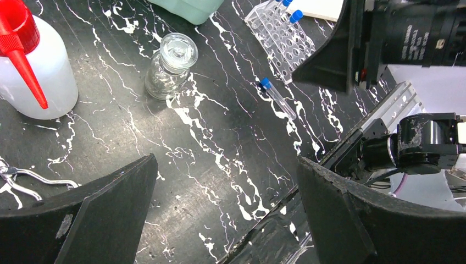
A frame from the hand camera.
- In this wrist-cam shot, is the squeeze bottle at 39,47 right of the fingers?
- no
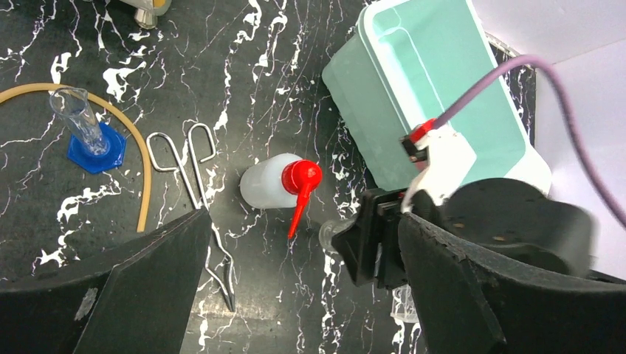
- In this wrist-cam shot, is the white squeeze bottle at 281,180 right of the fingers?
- no
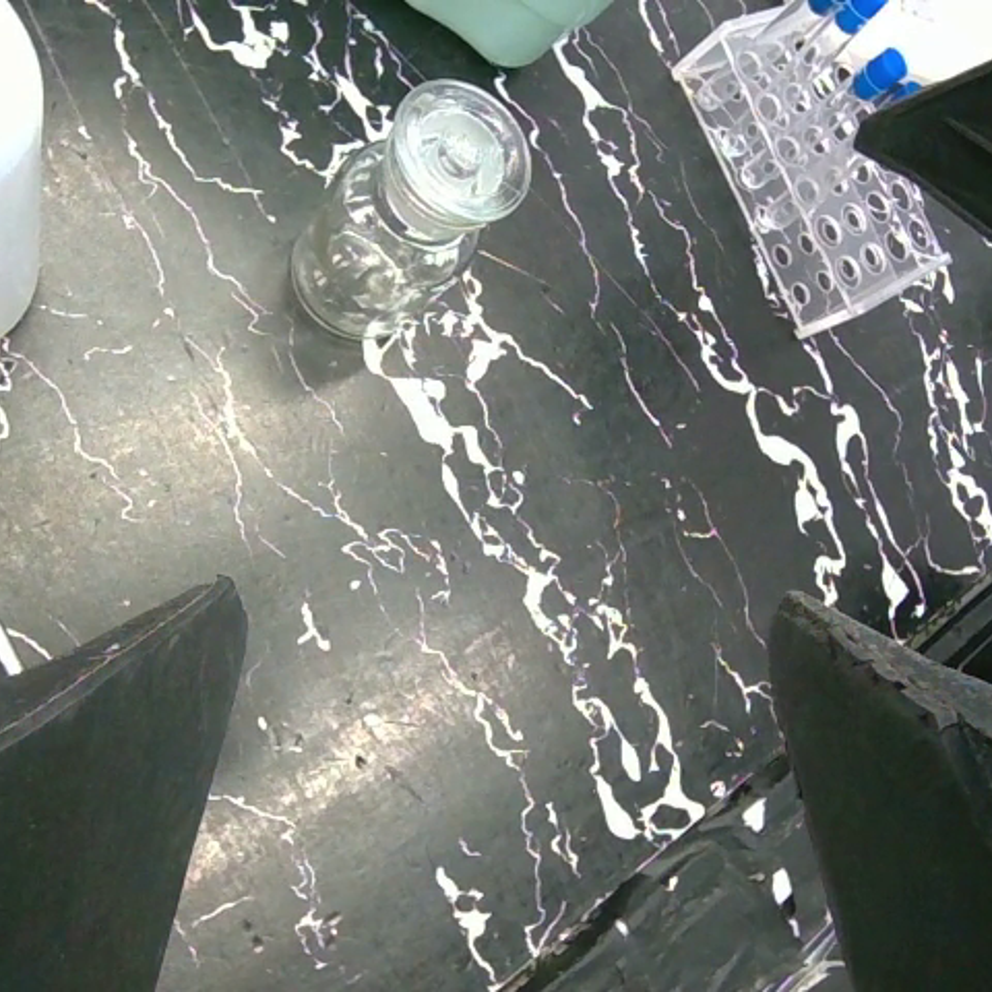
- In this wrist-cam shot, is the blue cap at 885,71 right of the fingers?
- yes
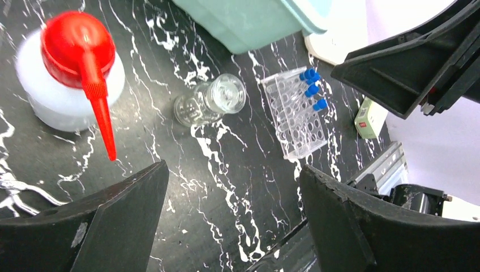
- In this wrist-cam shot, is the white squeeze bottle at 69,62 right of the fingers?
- no
